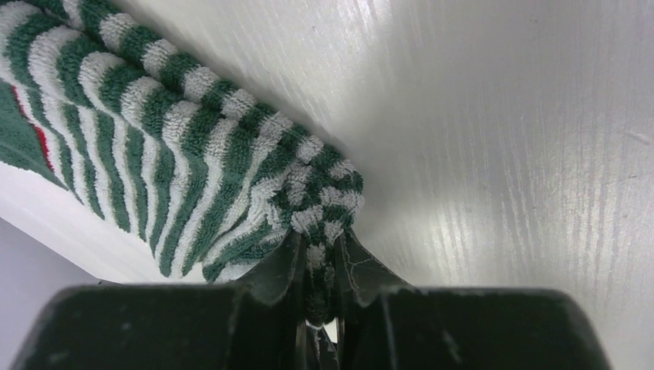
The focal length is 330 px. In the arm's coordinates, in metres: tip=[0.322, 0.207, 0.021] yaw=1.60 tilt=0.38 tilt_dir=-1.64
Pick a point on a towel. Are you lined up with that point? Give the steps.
Towel: pixel (193, 147)
Where the gripper would land: (334, 197)
Offset right in the image ≈ -0.049 m
Offset up in the image ≈ 0.037 m
Image right, in the arm's axes = (cos(yaw), sin(yaw)) = (cos(1.60), sin(1.60)) = (-0.029, 1.000)
Image up, in the arm's axes = (-sin(yaw), cos(yaw)) = (-1.000, -0.029)
Move = offset right · image right + offset up · image up = -0.049 · (-0.029, 1.000) + 0.037 · (-1.000, -0.029) = (-0.036, -0.050) m
New position = tip + move = (0.322, 0.207) + (-0.036, -0.050) = (0.286, 0.157) m
Length of the move = √((-0.036)² + (-0.050)²) = 0.062 m
Lined up (within 0.02 m)? 0.062 ≥ 0.02, so no
